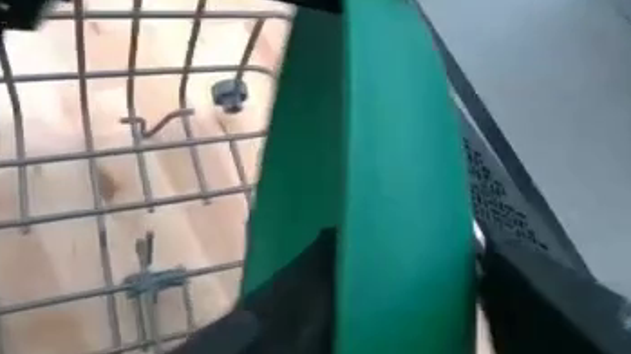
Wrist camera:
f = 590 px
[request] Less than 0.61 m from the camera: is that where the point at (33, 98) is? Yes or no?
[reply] Yes.
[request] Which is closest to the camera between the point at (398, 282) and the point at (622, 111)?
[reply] The point at (398, 282).
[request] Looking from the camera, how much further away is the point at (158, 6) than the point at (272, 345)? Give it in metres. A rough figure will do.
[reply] About 0.41 m.
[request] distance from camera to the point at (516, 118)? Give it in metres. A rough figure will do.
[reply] About 1.73 m.
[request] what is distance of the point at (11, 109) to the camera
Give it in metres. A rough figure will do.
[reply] About 0.40 m.
